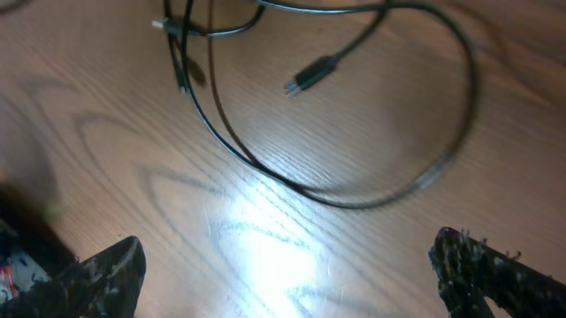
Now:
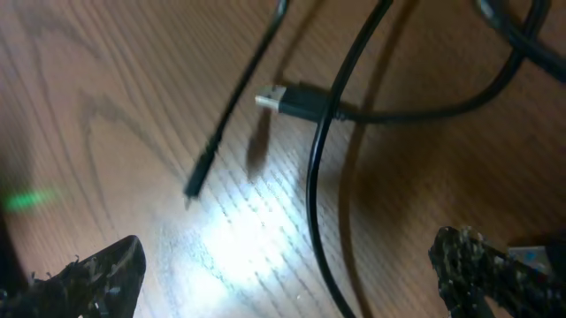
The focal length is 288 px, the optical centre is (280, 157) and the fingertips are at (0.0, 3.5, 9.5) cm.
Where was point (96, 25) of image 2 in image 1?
[69, 71]
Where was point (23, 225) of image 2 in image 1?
[62, 220]
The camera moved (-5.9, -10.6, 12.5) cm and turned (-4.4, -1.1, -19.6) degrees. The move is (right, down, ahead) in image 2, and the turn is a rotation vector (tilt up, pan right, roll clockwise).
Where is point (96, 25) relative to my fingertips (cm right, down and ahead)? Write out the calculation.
Same point in image 1: (69, 71)
Lens distortion: small
With the camera's turn undone = (69, 71) rotated by (4.4, 1.1, 19.6) degrees = (116, -19)
Disparity in y = -19 - 25 = -44 px
Pixels from centre = -19 - 157 = -176 px
Depth = (focal length * move down - pixels from centre * move ahead) / disparity = (288 * (-10.6) - (-176) * 12.5) / (-44) = (-3052.8 - (-2200)) / (-44) = -852.8 / (-44) = 19.4 cm
Right of the camera ~ -12.6 cm
Down from the camera ~ -9.0 cm
From the fingertips = (right, down, depth) - fingertips = (-12.6, -9.0, 19.4) - (0.0, 3.5, 9.5) = (-12.6, -12.5, 9.9) cm
Between the fingers? no
